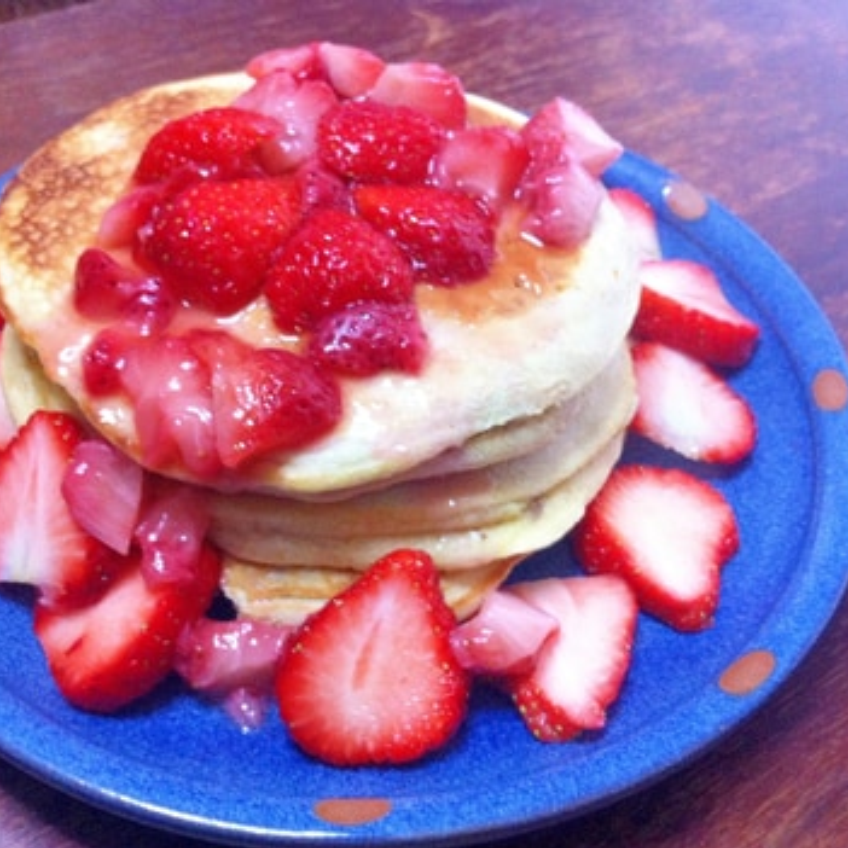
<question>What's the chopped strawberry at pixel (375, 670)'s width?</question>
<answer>Looks like 32 millimeters.</answer>
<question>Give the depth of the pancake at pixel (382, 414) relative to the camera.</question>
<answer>Approximately 317 millimeters.</answer>
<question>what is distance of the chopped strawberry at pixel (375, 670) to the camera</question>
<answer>The camera is 317 millimeters from the chopped strawberry at pixel (375, 670).</answer>
